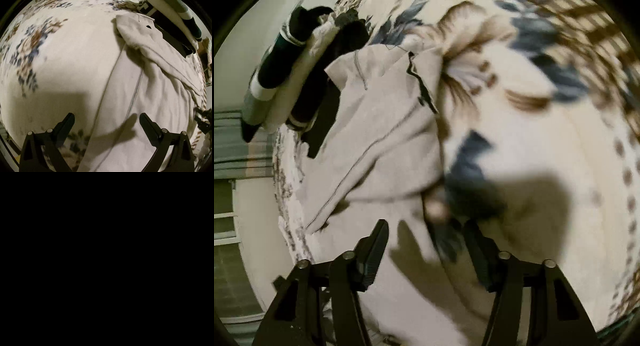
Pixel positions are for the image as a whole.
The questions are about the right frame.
Checking: how far is the point at (556,185) from my camera right now in cm? Round it. Just the number. -> 8
what depth is the point at (495,178) at
Give it in cm. Round it. Just the number. -> 11
Say the depth of the blanket at pixel (547,133). Give it in cm. Round it. Just the number. -> 8
Which is the far one, the point at (476,144) or the point at (336,77)? -> point at (336,77)
So how far away from us is the point at (328,243) in this picture in cm? Round it. Just the number. -> 21
